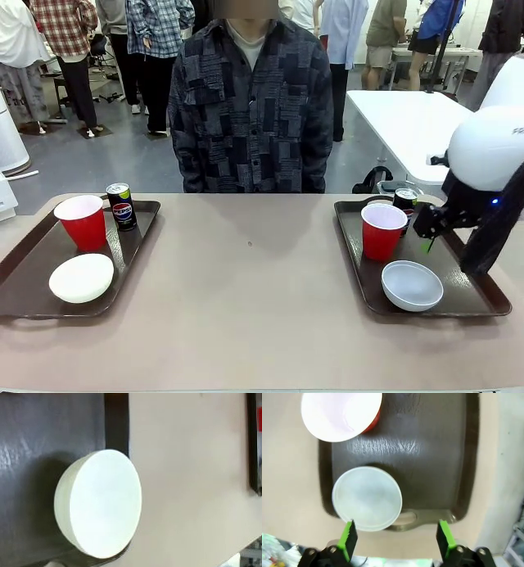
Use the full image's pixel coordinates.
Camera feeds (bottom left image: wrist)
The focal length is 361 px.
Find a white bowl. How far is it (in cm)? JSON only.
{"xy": [99, 504], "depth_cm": 38.1}
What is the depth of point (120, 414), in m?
0.45
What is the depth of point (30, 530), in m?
0.39
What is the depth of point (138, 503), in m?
0.42
